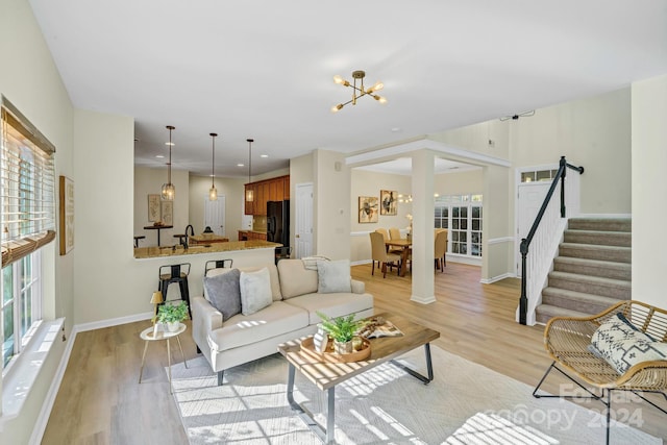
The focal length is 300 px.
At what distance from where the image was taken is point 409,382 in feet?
8.25

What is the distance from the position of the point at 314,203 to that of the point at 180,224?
462cm

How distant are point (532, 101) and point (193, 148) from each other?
538cm

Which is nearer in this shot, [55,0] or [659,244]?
[55,0]

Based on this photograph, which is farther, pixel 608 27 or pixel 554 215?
pixel 554 215

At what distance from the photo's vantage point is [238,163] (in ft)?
23.7

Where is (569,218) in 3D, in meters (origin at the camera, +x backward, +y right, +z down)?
(-5.11, 3.99, -0.07)

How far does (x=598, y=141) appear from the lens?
543cm

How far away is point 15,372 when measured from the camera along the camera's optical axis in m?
1.78

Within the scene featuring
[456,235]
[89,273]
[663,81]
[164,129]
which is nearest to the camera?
[663,81]

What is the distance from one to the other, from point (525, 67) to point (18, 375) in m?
4.15

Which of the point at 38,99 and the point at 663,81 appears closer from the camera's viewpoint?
the point at 38,99

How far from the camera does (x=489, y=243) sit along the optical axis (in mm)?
6102

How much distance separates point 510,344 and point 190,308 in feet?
13.2

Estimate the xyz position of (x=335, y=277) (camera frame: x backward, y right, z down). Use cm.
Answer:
(-364, 2, 66)

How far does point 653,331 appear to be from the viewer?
2420 mm

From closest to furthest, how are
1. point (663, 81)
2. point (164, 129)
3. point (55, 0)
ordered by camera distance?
point (55, 0)
point (663, 81)
point (164, 129)

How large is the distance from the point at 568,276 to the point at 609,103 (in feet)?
11.7

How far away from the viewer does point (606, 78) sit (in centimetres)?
274

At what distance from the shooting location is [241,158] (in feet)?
22.0

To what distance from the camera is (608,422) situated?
5.80ft

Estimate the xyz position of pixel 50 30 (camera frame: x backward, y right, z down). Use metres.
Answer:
(-2.05, -1.92, -1.30)

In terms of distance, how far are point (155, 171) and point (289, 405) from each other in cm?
784
